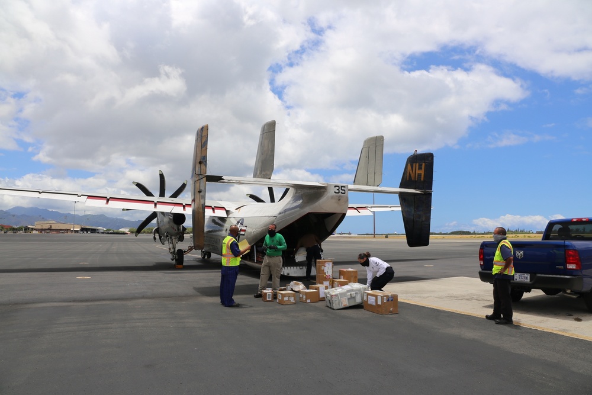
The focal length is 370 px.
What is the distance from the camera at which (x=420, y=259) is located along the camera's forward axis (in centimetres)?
2170

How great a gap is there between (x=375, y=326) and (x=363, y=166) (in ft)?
21.9

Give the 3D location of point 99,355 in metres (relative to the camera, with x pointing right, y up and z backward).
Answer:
(-2.54, -2.05, -4.84)

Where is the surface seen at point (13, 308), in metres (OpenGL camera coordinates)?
(-5.92, -2.32, -7.80)

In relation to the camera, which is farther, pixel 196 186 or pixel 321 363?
pixel 196 186

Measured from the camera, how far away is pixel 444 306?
27.9 ft

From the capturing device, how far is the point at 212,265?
19.2 m

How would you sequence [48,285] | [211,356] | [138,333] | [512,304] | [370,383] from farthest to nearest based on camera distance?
[48,285]
[512,304]
[138,333]
[211,356]
[370,383]

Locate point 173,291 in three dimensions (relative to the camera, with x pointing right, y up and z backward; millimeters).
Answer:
(-3399, -2600, -10367)

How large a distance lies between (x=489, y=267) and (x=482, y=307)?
0.94 meters

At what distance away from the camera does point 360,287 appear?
333 inches

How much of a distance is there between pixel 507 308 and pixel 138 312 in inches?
278

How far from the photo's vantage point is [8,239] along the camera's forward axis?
174 feet

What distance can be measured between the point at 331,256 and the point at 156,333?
63.5ft

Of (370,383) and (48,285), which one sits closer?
(370,383)

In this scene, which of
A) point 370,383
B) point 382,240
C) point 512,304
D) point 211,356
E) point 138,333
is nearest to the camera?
point 370,383

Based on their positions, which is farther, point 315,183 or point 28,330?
point 315,183

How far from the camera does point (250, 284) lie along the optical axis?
39.3 feet

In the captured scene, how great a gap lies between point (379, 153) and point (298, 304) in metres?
5.90

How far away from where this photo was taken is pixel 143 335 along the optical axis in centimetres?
585

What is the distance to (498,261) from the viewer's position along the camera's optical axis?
22.8 feet

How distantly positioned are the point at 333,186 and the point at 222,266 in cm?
430

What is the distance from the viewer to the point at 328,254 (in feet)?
86.9
